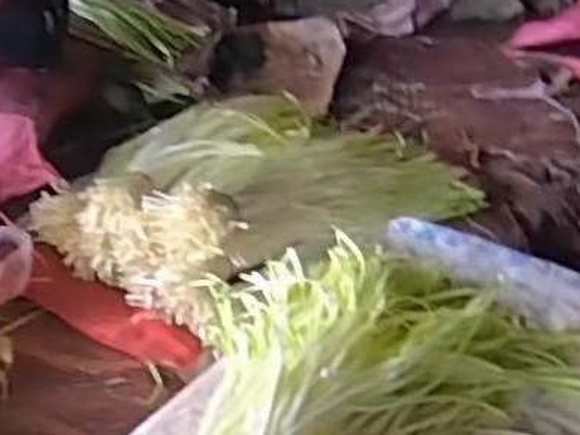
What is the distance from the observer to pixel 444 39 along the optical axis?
2.36 meters

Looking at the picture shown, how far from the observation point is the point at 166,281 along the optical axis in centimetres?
122.1

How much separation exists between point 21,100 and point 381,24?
1.24 m

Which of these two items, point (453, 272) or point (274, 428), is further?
point (453, 272)

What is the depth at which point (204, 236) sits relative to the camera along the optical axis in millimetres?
1163

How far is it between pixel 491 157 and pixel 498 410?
909 mm

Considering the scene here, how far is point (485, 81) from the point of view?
2.12m

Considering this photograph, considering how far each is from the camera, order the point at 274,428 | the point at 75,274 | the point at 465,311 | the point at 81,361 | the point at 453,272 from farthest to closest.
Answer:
the point at 75,274, the point at 81,361, the point at 453,272, the point at 465,311, the point at 274,428

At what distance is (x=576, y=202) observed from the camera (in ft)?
5.07

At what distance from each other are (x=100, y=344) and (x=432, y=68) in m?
1.26

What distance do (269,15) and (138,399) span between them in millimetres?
1574

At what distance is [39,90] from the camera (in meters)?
1.49

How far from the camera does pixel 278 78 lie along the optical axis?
2.10 m

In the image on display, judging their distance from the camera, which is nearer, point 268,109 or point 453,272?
point 453,272

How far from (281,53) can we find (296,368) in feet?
4.68

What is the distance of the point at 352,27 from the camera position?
231.4 cm

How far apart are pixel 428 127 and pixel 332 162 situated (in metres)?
0.59

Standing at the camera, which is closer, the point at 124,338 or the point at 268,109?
the point at 124,338

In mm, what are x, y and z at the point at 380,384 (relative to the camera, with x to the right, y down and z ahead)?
(77, 145, 813)

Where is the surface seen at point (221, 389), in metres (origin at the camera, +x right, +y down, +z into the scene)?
(-0.069, 0.171, 0.909)

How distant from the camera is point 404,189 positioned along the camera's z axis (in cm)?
142.4

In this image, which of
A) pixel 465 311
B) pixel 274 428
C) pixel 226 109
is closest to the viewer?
pixel 274 428

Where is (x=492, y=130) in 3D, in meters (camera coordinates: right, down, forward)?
(0.412, -0.180, 1.883)
